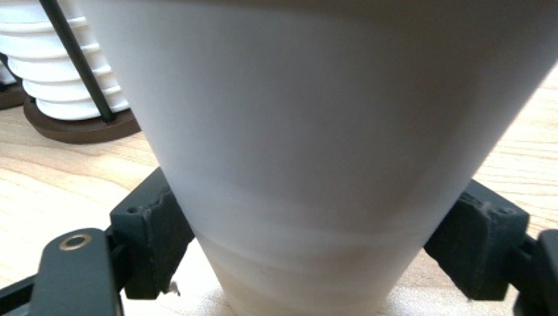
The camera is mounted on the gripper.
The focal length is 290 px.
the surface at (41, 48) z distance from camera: 0.15 m.
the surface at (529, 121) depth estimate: 0.19 m.
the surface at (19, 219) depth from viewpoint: 0.14 m.
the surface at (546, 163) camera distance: 0.16 m.
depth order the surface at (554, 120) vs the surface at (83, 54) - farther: The surface at (554, 120).
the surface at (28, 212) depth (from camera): 0.14 m.
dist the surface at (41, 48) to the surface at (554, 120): 0.31 m.
